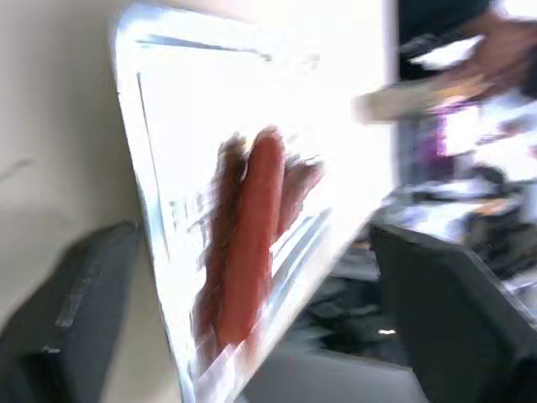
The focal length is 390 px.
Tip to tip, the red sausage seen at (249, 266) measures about 8 centimeters.
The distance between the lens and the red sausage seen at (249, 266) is 13 centimeters.
